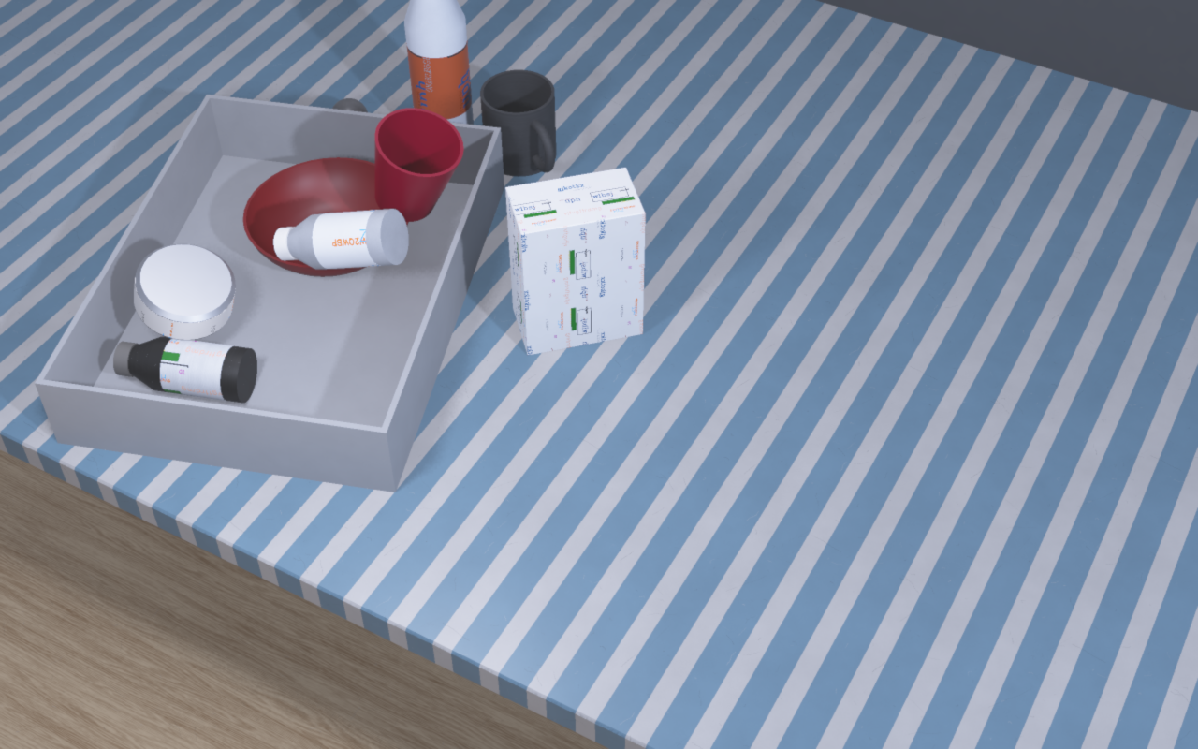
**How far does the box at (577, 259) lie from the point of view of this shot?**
roughly 1.35 m

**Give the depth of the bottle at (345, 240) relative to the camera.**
roughly 1.38 m

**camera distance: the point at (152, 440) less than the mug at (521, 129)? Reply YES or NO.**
YES

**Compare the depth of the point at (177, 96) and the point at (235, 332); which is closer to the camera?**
the point at (235, 332)

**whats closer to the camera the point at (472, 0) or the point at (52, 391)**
the point at (52, 391)

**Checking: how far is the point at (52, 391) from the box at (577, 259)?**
roughly 0.45 m

